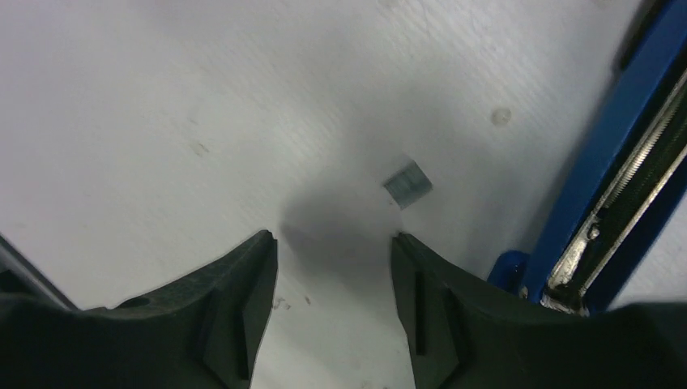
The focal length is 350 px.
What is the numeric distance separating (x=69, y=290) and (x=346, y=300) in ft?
0.56

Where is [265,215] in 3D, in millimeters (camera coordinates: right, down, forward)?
(-35, 10, 163)

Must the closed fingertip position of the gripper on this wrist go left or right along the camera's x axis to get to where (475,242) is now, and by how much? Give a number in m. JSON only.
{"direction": "right", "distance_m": 0.058}

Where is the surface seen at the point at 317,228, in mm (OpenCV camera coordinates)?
(-10, 16, 158)

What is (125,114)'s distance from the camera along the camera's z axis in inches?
6.44

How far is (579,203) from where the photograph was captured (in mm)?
111

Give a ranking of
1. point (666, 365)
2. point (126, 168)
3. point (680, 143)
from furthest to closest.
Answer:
1. point (126, 168)
2. point (680, 143)
3. point (666, 365)

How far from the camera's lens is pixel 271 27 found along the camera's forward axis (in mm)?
137

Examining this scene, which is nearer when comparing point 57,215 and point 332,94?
point 332,94

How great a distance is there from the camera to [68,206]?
18.8cm

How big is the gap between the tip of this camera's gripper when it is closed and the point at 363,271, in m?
0.02

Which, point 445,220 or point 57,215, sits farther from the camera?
point 57,215

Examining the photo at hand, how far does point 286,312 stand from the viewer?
17.6cm

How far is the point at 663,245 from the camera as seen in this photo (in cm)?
12.9

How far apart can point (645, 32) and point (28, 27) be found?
24.6cm

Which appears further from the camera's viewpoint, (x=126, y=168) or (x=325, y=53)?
(x=126, y=168)

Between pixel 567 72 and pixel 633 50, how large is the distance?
0.02m

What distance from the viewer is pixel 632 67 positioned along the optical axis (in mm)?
106

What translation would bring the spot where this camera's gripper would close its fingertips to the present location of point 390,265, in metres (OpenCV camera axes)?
(0.025, 0.013, 0.006)

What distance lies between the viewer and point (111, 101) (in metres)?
0.16

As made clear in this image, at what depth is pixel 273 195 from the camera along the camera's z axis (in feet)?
0.52

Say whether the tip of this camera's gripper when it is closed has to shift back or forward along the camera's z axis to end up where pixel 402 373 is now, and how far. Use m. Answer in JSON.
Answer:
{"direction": "forward", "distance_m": 0.022}

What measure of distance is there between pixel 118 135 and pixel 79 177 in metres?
0.04

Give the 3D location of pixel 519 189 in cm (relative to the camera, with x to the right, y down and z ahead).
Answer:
(6.9, -0.2, 13.4)

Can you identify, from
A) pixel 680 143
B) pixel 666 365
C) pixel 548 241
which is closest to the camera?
pixel 666 365

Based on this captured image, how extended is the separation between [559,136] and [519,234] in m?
0.04

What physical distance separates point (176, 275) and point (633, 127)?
7.90 inches
